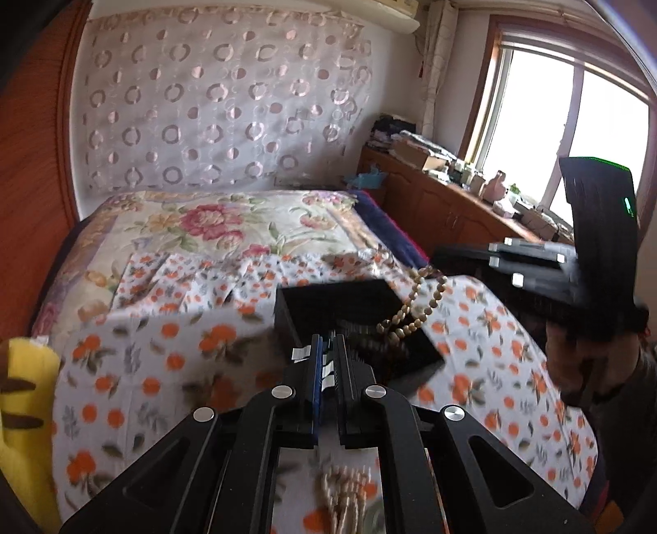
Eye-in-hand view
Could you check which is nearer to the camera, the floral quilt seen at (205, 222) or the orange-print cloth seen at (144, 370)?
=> The orange-print cloth is closer.
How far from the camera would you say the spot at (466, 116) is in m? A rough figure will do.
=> The spot at (466, 116) sits about 1.5 meters away.
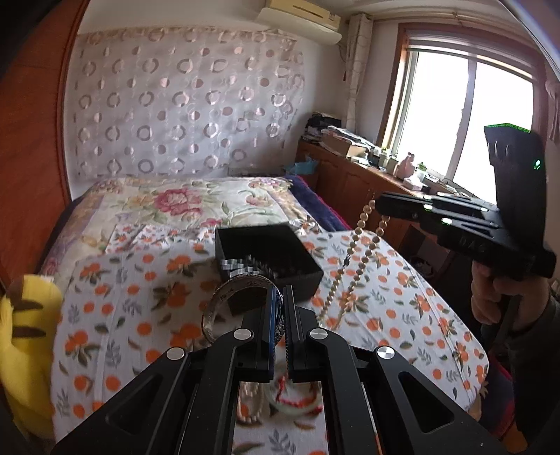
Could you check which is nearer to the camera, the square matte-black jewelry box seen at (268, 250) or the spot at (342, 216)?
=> The square matte-black jewelry box seen at (268, 250) is closer.
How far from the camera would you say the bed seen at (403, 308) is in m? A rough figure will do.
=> The bed seen at (403, 308) sits about 0.3 meters away.
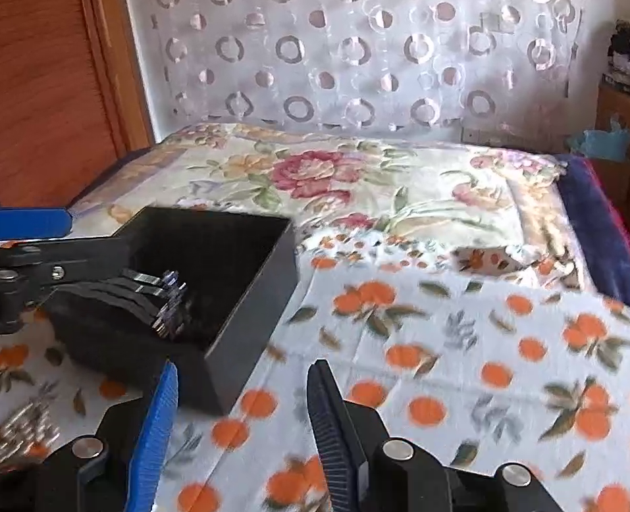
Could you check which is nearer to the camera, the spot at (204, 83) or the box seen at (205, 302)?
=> The box seen at (205, 302) is closer.
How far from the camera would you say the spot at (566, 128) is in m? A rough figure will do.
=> The spot at (566, 128) sits about 1.7 meters away.
